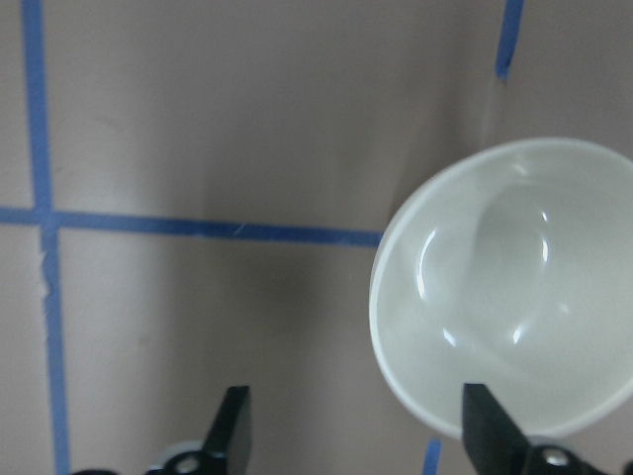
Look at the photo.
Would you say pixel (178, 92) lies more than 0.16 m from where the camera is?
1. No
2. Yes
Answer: 2.
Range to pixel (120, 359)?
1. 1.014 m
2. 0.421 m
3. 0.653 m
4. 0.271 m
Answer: 4.
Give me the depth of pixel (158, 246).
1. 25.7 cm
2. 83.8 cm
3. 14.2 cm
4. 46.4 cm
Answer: 1.
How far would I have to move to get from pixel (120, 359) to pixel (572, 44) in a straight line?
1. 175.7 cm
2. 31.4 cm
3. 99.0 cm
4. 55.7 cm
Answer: 2.
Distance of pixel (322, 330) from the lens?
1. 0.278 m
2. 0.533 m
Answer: 1.
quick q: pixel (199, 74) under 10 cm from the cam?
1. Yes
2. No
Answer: 2.
